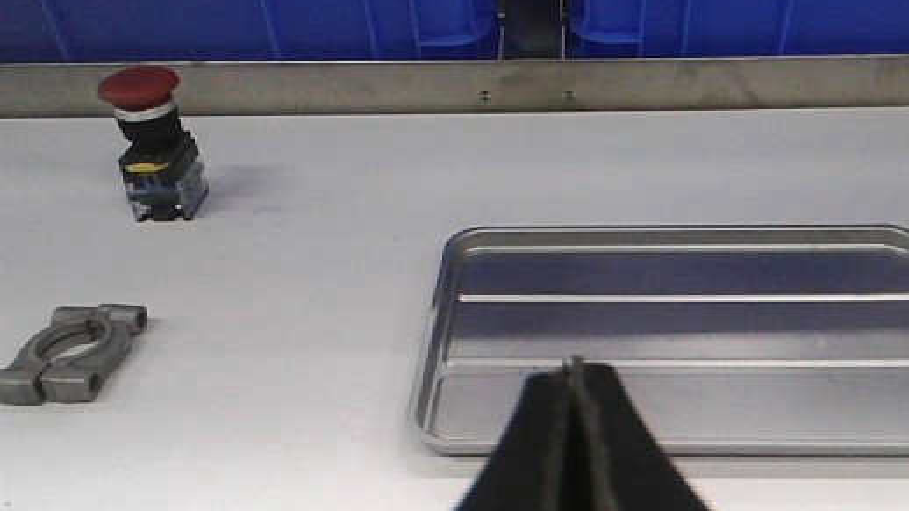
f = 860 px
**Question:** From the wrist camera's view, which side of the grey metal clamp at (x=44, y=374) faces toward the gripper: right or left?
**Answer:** right

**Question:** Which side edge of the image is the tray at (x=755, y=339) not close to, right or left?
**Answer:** left

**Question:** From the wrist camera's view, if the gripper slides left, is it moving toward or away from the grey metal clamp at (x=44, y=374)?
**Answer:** toward

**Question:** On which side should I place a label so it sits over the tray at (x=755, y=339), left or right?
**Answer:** right

